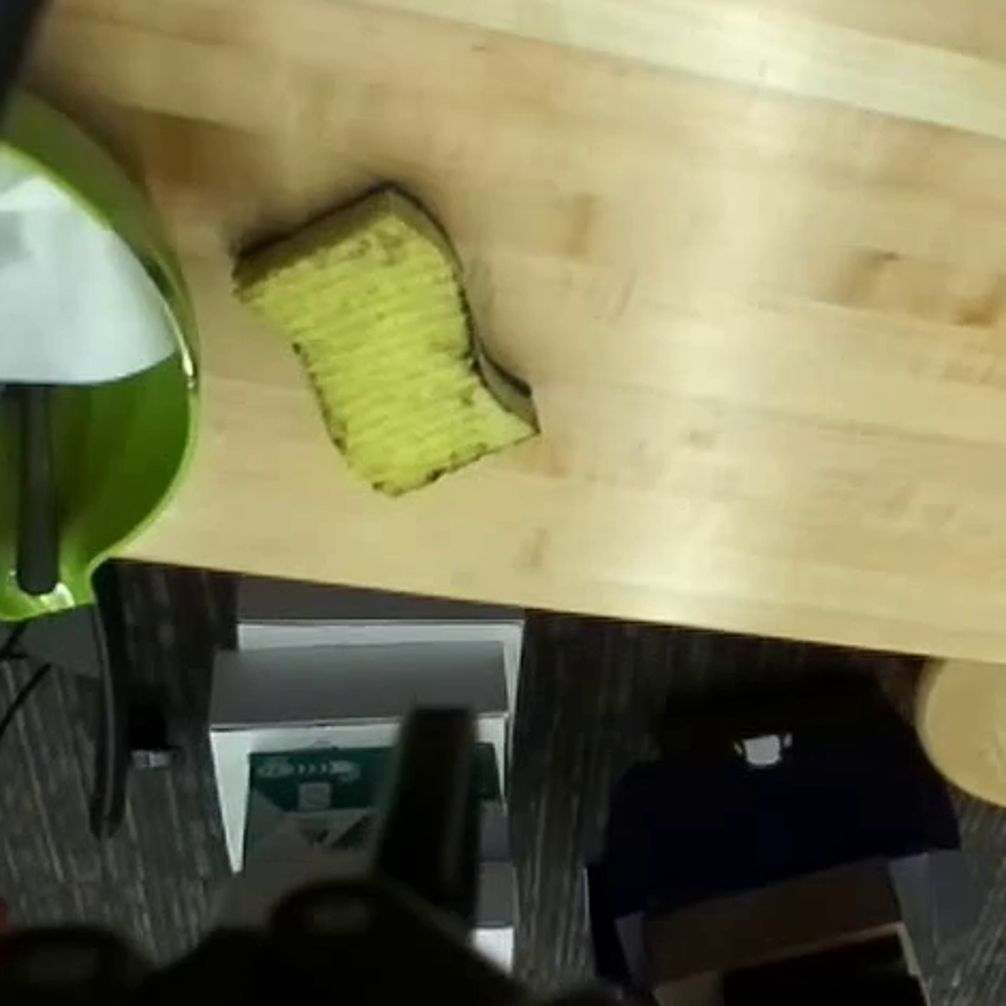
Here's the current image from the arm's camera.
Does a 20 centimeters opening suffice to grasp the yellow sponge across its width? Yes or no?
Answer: yes
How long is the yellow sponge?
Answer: About 10.6 centimeters, I think.
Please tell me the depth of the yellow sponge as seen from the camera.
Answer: Around 53.1 centimeters.
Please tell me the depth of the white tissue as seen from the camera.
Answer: 47.6 centimeters from the camera.
